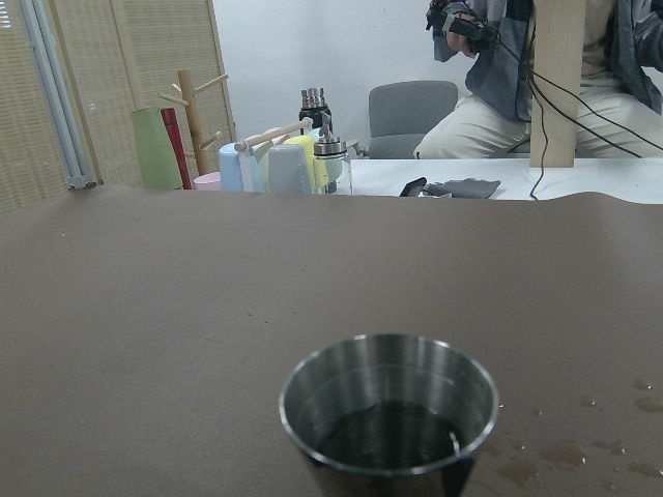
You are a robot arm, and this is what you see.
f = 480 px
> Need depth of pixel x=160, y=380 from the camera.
31.7 cm
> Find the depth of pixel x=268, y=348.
34.0 cm
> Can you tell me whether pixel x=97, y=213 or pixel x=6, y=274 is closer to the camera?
Pixel x=6, y=274
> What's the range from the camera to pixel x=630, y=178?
96.7 cm
